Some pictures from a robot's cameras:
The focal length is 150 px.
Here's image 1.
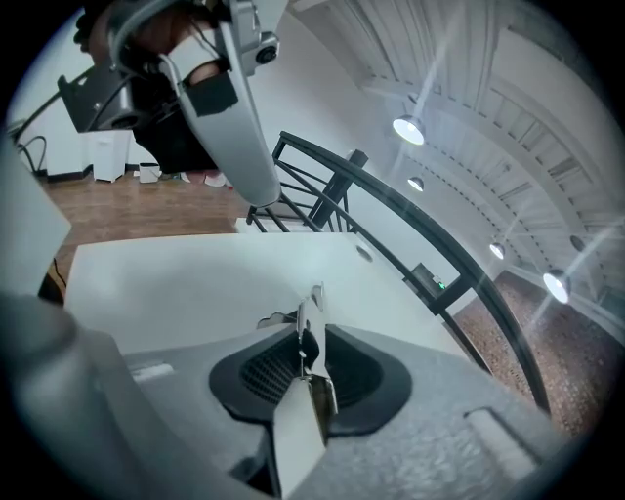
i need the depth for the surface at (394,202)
57.7 centimeters.
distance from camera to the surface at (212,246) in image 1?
15.8 centimeters.
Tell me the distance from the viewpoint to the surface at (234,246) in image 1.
17.9 centimeters.
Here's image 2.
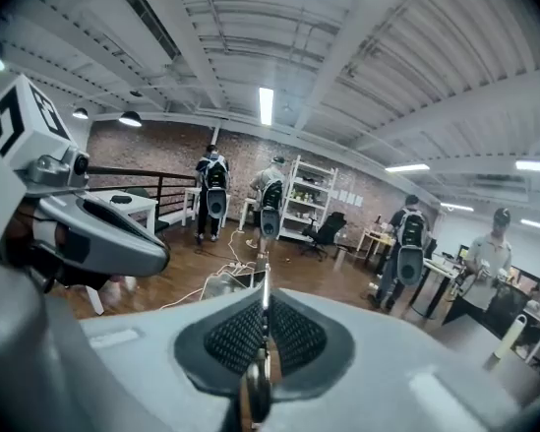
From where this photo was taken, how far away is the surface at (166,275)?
136.4 centimeters.
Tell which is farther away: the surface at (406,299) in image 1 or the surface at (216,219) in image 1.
The surface at (216,219) in image 1.
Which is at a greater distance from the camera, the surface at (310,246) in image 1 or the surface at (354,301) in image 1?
The surface at (310,246) in image 1.
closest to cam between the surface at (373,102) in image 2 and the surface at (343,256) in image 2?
The surface at (373,102) in image 2.
